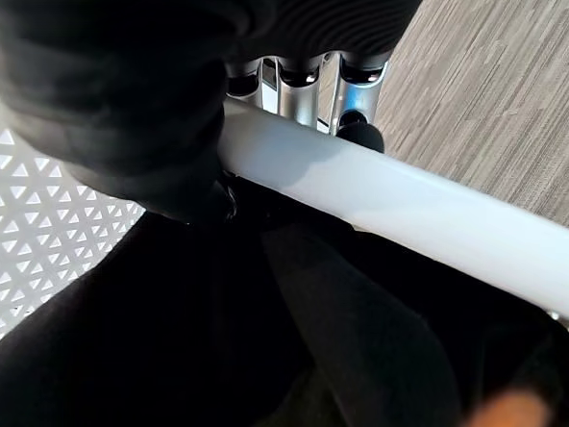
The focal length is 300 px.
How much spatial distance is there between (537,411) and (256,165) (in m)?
0.11

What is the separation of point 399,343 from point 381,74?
88 mm

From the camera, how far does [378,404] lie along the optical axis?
7.5 centimetres

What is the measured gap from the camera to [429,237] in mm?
95

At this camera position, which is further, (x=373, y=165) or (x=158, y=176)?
(x=373, y=165)

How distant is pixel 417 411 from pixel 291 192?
6.6 cm

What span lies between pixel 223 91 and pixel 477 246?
0.08m

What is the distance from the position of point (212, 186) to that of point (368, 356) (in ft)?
0.21

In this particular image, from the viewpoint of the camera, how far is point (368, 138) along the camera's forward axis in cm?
11.6

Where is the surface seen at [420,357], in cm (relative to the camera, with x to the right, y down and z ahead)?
(3.4, 3.7, 7.9)

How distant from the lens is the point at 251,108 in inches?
3.71

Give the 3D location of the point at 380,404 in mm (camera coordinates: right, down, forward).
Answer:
(23, 47, 75)

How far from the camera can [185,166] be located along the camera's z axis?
70 millimetres

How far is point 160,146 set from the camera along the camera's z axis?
0.06 metres

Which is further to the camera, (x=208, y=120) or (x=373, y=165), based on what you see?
(x=373, y=165)

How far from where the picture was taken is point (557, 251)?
0.09m

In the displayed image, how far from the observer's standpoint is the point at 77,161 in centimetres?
6.0

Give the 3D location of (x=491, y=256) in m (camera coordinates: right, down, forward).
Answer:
(0.060, 0.013, 0.092)

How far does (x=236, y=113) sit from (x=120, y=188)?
4.2 cm

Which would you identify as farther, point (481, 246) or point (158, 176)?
point (481, 246)

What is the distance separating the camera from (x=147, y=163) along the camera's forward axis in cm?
6.2
